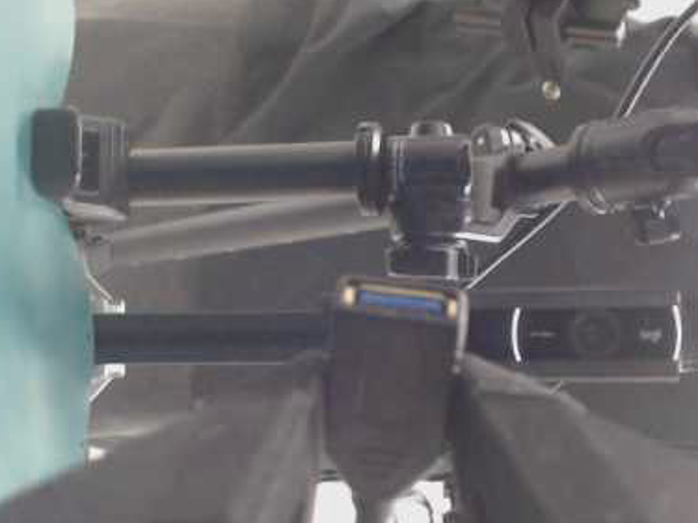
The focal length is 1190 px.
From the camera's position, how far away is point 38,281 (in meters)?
0.488

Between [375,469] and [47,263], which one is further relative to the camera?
[47,263]

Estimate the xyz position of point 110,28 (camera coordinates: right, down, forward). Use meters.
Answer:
(-0.218, -0.212, 1.091)

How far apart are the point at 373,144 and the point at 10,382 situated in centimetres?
18.4

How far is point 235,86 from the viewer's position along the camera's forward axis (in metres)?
1.054

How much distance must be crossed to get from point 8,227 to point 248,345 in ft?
0.348

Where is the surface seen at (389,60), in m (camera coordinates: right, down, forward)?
(0.036, -0.178, 1.057)

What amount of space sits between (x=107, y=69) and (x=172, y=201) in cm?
56.3

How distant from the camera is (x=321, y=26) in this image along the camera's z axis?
1084 mm

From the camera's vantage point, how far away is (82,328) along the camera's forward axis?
20.24 inches

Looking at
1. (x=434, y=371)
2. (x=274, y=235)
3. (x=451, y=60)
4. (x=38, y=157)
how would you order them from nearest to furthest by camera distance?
1. (x=434, y=371)
2. (x=38, y=157)
3. (x=274, y=235)
4. (x=451, y=60)

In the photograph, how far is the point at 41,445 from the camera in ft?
1.593

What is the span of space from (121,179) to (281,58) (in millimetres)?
571

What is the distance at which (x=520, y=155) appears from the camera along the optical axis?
554mm

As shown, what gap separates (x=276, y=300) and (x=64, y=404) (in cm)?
41.8

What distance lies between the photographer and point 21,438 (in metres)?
0.473

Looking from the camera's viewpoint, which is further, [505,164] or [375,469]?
[505,164]

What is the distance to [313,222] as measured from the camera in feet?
2.078

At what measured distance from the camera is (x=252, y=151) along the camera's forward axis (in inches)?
21.10

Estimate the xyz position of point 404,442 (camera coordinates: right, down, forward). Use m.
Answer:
(0.007, 0.024, 0.157)

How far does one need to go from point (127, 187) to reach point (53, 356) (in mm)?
85

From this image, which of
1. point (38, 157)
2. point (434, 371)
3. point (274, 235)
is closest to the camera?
point (434, 371)
